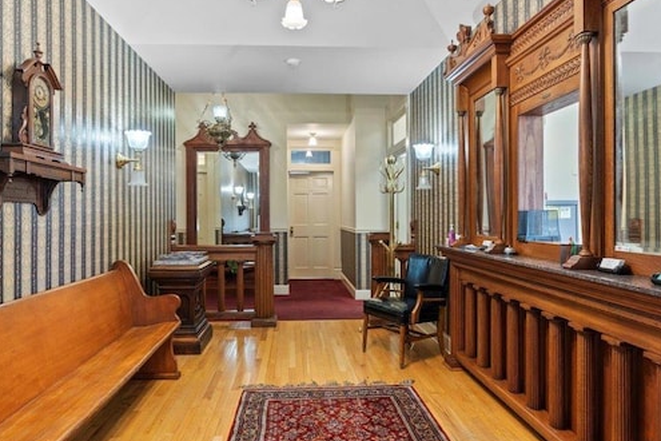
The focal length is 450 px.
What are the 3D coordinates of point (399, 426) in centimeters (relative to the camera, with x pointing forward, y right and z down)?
(273, 41, 122)

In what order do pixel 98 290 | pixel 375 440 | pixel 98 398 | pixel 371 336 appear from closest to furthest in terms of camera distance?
pixel 98 398, pixel 375 440, pixel 98 290, pixel 371 336

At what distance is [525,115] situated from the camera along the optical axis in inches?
118

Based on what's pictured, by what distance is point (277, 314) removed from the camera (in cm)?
583

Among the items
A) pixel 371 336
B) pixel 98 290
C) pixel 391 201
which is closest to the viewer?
pixel 98 290

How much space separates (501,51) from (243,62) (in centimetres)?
241

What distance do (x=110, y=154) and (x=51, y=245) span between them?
112 centimetres

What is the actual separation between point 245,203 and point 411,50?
4.06 m

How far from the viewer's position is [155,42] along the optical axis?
3.89m

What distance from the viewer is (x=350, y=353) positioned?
4.16 meters

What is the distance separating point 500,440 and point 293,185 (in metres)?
7.09

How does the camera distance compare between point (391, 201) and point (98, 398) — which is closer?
point (98, 398)

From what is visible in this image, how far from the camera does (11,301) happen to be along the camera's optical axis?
7.28 ft

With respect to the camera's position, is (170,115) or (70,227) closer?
(70,227)

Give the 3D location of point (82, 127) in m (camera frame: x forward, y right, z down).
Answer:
(3.09, -1.74, -0.65)

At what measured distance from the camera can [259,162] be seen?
23.5 ft

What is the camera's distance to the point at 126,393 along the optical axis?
127 inches

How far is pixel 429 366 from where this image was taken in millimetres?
3834

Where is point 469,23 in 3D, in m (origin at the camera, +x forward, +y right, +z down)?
(3.82, 1.16, -1.65)

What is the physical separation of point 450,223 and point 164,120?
3.43 metres

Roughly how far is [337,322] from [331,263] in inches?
150

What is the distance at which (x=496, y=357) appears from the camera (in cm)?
315

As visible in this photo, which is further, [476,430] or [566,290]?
[476,430]
